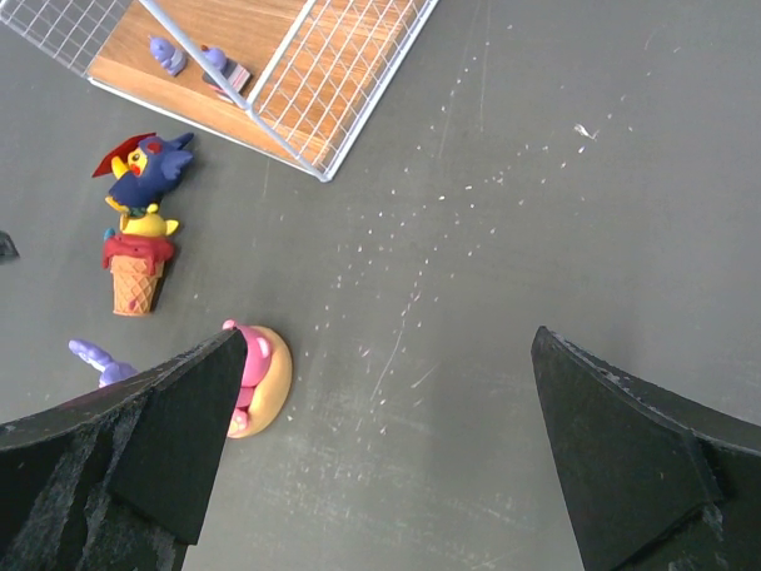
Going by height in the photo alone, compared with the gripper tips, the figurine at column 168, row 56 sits higher.
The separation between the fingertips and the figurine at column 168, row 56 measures 33.3 cm.
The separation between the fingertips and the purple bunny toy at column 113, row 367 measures 16.8 cm.
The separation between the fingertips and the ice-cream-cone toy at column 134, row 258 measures 23.6 cm.
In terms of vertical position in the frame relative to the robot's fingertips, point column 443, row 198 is further up.
